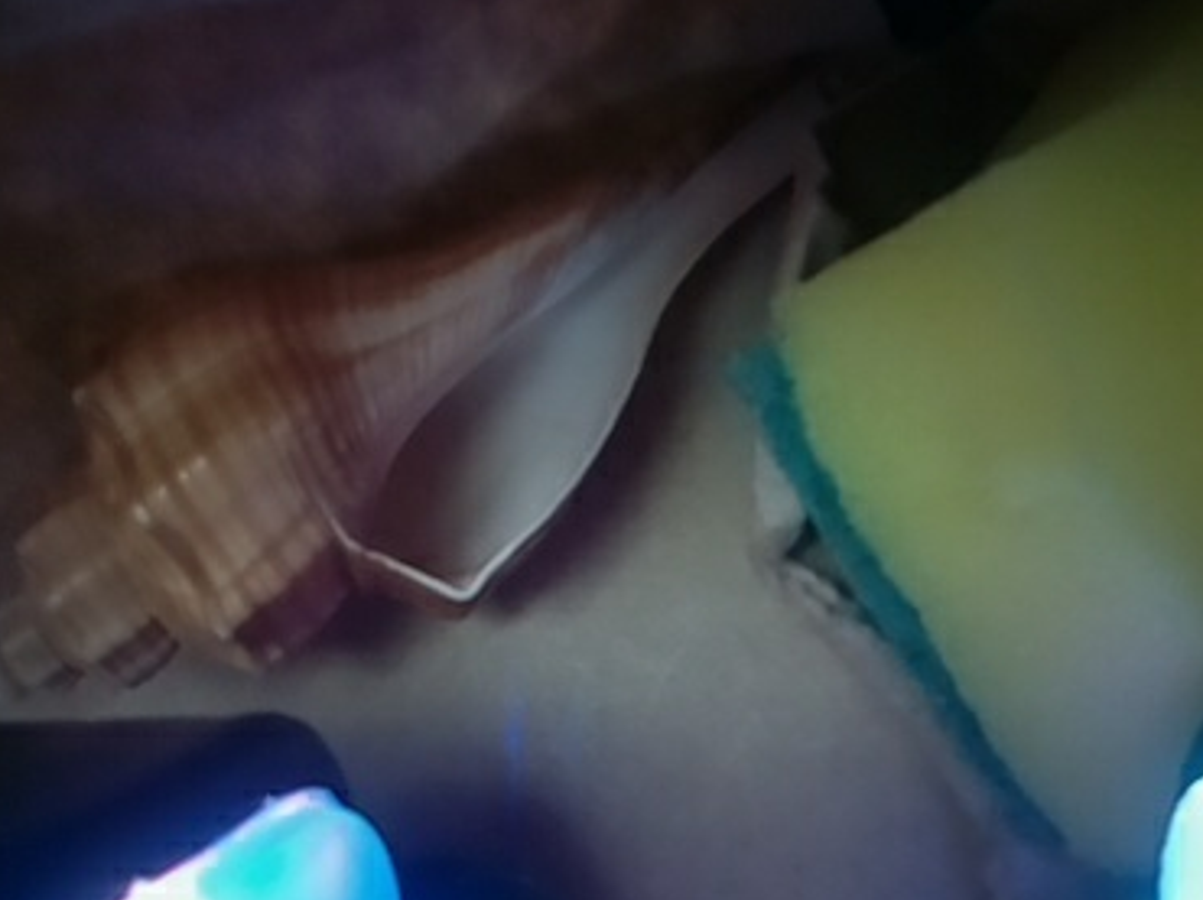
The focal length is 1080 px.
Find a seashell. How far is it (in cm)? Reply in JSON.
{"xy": [251, 417], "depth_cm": 7.8}
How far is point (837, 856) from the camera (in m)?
0.09
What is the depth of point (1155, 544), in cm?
8.1
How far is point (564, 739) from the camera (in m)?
0.10
